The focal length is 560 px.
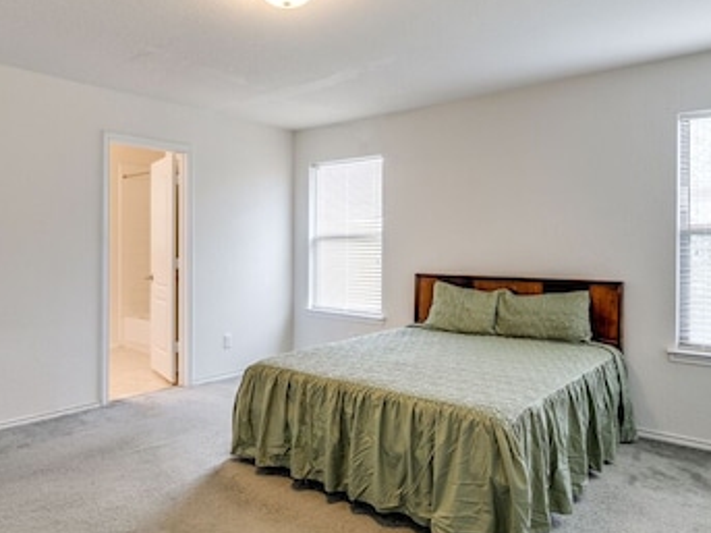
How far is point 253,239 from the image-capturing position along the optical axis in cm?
529

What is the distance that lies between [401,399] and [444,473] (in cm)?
35

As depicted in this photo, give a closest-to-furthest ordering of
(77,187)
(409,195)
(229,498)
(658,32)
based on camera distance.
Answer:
(229,498)
(658,32)
(77,187)
(409,195)

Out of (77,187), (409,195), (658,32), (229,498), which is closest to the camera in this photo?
(229,498)

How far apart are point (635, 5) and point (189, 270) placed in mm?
3572

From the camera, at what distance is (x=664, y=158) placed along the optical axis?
12.3 feet

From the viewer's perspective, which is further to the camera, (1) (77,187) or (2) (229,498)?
(1) (77,187)

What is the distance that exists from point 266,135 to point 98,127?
175 cm

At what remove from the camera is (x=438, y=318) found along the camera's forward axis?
430 centimetres

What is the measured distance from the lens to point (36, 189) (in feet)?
11.9

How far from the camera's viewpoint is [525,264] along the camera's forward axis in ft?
14.2

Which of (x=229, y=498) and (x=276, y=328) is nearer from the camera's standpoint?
(x=229, y=498)

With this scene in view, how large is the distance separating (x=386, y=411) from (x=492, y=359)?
930 millimetres

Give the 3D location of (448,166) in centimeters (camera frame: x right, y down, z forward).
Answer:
(73, -82, 469)

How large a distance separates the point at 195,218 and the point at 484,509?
3373 mm

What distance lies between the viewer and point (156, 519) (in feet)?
8.15

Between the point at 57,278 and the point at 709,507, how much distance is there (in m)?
4.01

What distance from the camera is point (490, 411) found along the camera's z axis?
7.68 feet

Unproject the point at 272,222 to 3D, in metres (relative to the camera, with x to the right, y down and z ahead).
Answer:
(-0.84, -0.43, 5.49)

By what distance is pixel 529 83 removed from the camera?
4.22 metres

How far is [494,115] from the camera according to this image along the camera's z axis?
14.6 ft

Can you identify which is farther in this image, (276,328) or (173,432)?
(276,328)

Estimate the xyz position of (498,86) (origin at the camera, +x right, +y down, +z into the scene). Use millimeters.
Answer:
(1021, -1330, 4249)
